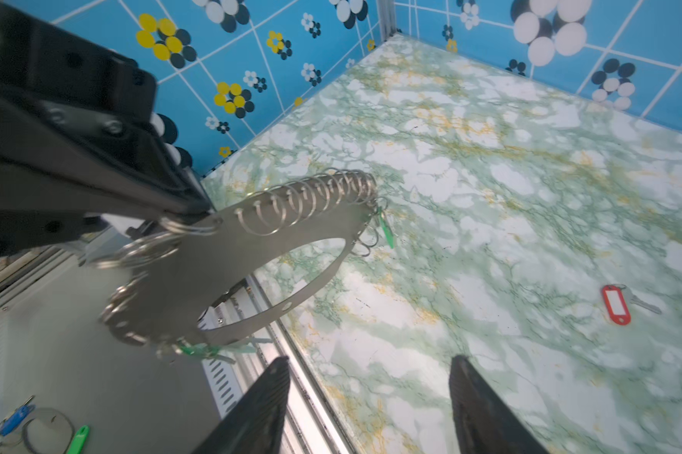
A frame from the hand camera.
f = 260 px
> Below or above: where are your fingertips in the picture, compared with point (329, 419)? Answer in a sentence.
In the picture, the fingertips are above point (329, 419).
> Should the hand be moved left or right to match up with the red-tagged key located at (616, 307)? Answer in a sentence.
Relative to the gripper, the red-tagged key located at (616, 307) is on the right.
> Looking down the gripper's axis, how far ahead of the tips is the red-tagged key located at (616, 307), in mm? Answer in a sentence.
The gripper's remaining advance to be level with the red-tagged key located at (616, 307) is 193mm.
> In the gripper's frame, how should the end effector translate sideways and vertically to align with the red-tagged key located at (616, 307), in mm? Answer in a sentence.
It's 332mm to the right and 161mm down in the gripper's frame.
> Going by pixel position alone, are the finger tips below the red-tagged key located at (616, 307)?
Yes.
